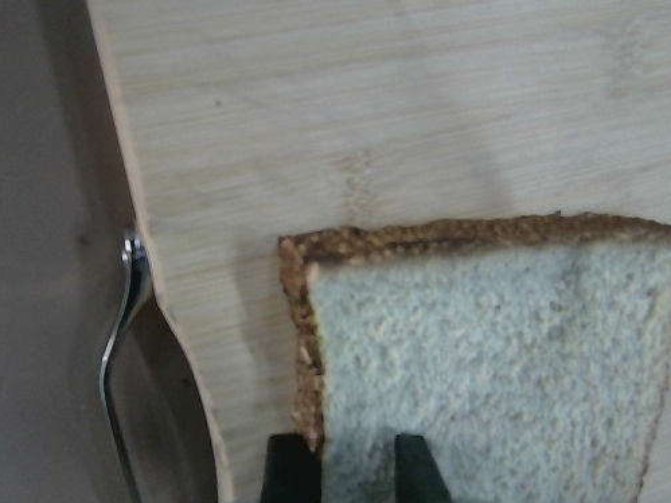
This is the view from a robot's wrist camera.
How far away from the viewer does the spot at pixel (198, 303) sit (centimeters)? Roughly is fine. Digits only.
14
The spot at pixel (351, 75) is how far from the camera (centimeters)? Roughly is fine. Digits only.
14
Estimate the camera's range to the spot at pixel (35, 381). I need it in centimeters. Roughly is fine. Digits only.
15
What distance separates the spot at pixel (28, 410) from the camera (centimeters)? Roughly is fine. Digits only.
15
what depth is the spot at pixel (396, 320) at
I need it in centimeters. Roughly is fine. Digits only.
14
